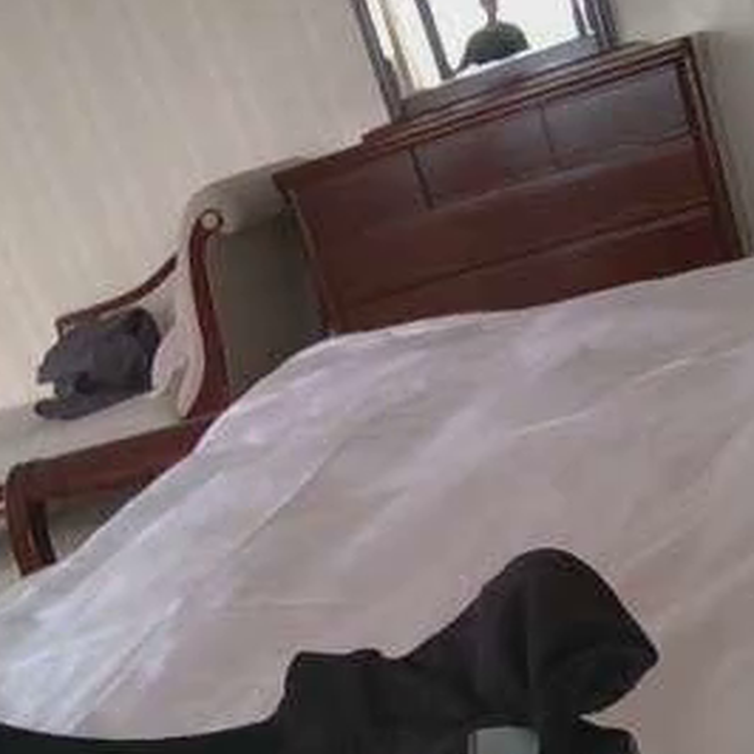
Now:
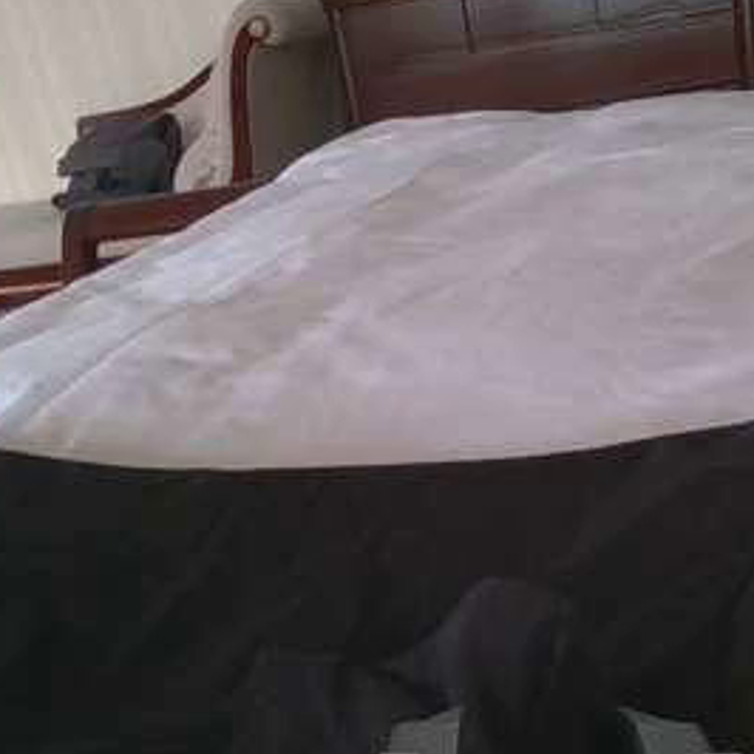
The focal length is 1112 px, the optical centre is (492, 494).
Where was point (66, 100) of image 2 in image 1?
[42, 299]
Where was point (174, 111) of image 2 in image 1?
[145, 304]
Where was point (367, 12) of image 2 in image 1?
[321, 187]
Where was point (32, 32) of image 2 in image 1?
[2, 239]
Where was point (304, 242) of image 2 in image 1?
[171, 613]
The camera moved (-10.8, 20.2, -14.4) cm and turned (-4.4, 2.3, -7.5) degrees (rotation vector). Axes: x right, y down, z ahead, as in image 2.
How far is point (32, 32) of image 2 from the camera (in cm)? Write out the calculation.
Same point in image 1: (2, 239)
Lens distortion: small
With the camera's turn undone = (2, 239) rotated by (4.4, -2.3, 7.5) degrees = (-19, 74)
Parallax in x = -19 - 32 = -51 px
Pixels from centre = -19 - 492 = -511 px
Depth = (focal length · move right - pixels from centre · move ahead) / parallax = (1112 · (-10.8) - (-511) · (-14.4)) / (-51) = (-12009.6 - 7358.4) / (-51) = -19368 / (-51) = 379.8 cm
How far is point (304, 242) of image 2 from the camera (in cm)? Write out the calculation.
Same point in image 1: (171, 613)
Lens distortion: small
With the camera's turn undone = (171, 613) rotated by (4.4, -2.3, 7.5) degrees = (116, 482)
Parallax in y = 482 - 242 = 240 px
Pixels from centre = 482 - 494 = -12 px
Depth = (focal length · move down - pixels from centre · move ahead) / parallax = (1112 · 20.2 - (-12) · (-14.4)) / 240 = (22462.4 - 172.8) / 240 = 22289.6 / 240 = 92.9 cm
